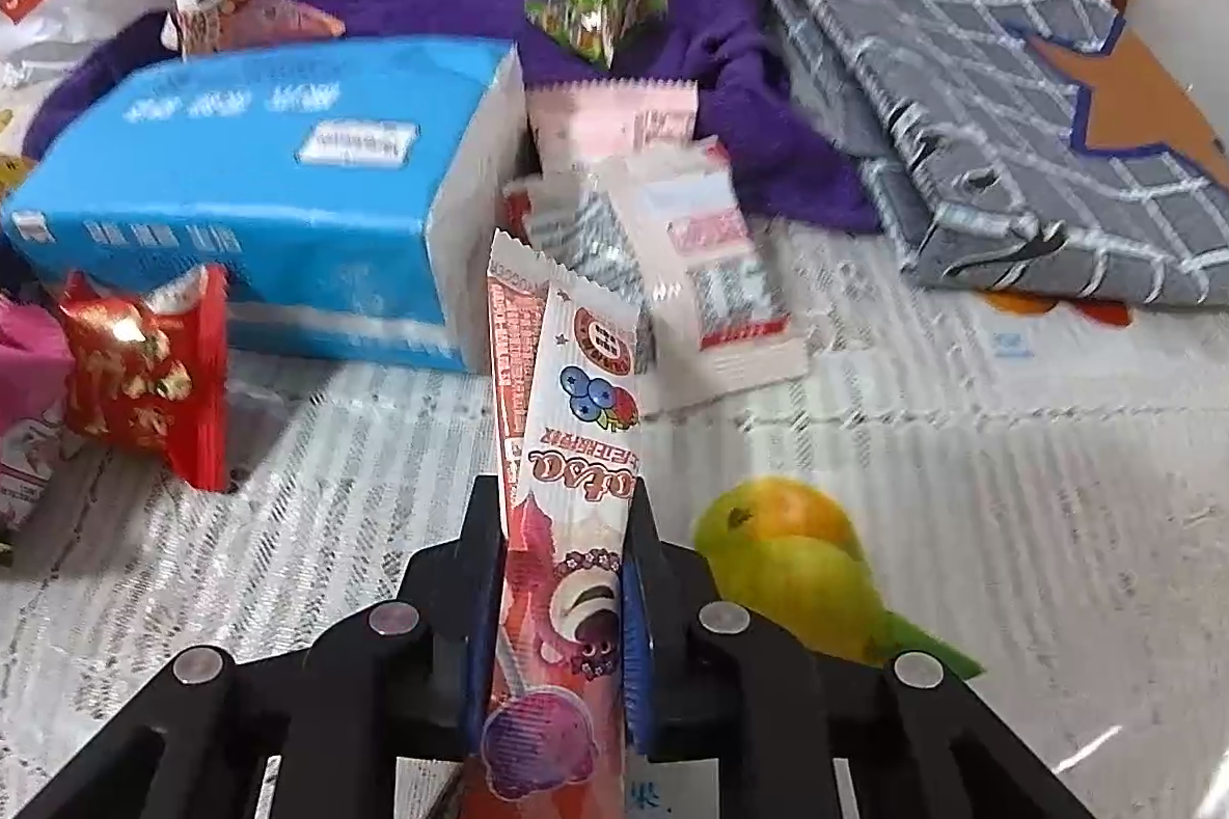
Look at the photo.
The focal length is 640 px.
If the wrist camera rolled 180 degrees about its lens axis, on which side of the pink packet seen at (x=582, y=121) would the blue tissue pack appear, left or right?
right
If you trim the photo inward from its left edge, which gets cut off first, the blue tissue pack or the pink packet seen at (x=582, y=121)?
the blue tissue pack
To set a cup down as far from the grey checked cloth seen at (x=905, y=8) as possible, which side of the image should it go on, left or right?
left
